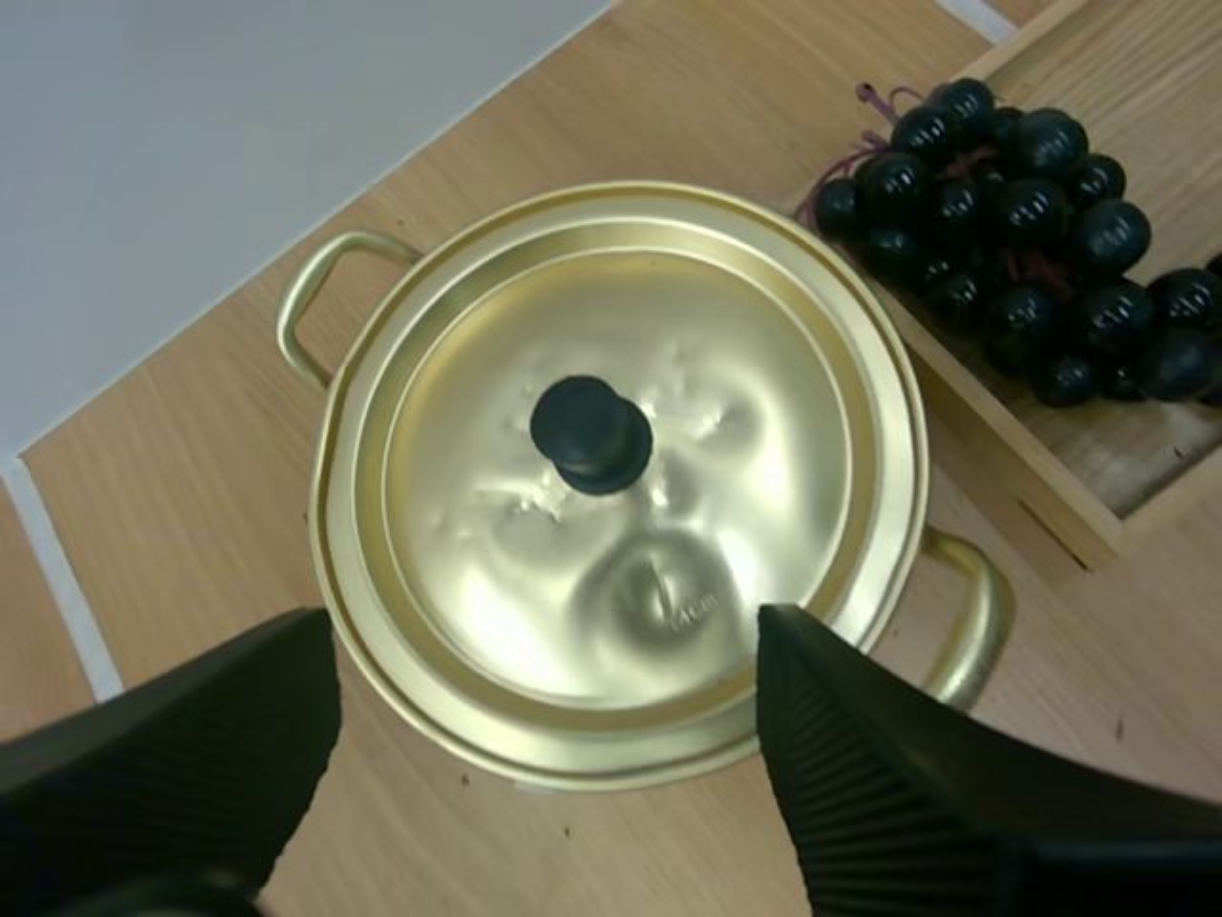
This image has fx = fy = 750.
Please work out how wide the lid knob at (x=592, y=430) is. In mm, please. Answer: 23 mm
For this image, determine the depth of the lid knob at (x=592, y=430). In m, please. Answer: 0.177 m
